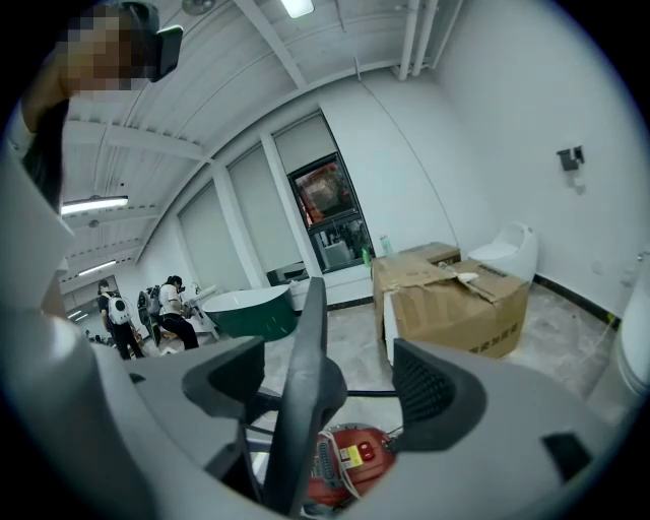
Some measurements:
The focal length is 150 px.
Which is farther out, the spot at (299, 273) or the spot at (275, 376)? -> The spot at (299, 273).
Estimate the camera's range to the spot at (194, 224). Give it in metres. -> Roughly 2.30m.
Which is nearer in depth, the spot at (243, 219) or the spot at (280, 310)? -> The spot at (280, 310).
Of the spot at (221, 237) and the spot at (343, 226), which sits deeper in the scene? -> The spot at (221, 237).
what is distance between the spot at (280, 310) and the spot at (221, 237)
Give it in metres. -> Roughly 1.62m.
